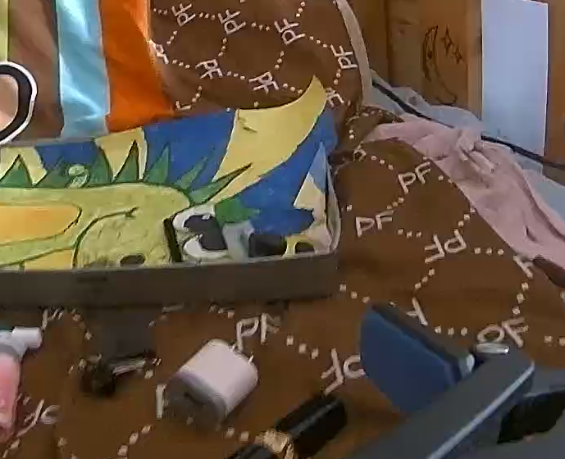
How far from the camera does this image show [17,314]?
462 millimetres

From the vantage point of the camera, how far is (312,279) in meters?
0.476

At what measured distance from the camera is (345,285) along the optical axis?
49.8 centimetres

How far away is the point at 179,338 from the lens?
447mm

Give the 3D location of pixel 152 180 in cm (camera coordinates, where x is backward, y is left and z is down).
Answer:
(-68.8, 14.5, -5.5)

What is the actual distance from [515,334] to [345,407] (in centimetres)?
12.8

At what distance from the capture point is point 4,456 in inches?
12.75

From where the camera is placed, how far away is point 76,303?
1.505ft

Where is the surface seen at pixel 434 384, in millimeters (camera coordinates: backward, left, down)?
(-104, -27, 27)

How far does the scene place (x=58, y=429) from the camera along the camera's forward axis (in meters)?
0.351

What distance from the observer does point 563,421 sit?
7.6 cm

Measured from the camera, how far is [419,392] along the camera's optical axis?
4.30 inches

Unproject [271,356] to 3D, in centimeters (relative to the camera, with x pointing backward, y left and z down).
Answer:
(-42.1, 0.6, 8.7)
